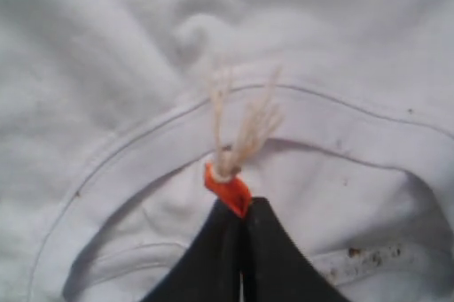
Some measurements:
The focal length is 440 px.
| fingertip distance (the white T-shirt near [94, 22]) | 10 cm |
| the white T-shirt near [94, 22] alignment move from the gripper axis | 6 cm left / 5 cm up |
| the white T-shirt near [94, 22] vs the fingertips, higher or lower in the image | higher |
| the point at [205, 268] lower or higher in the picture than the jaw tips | lower |
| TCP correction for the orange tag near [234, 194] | 0 cm left / 1 cm up |
